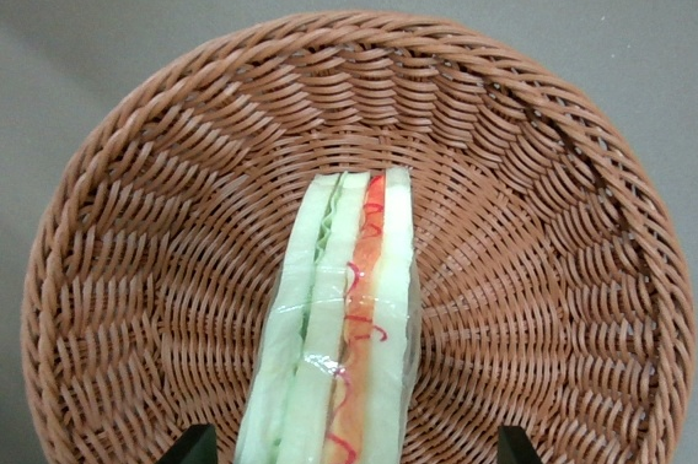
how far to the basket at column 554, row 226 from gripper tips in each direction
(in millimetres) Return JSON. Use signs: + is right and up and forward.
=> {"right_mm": 91, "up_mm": 66, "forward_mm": 83}
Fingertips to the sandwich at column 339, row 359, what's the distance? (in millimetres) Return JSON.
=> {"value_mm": 28}
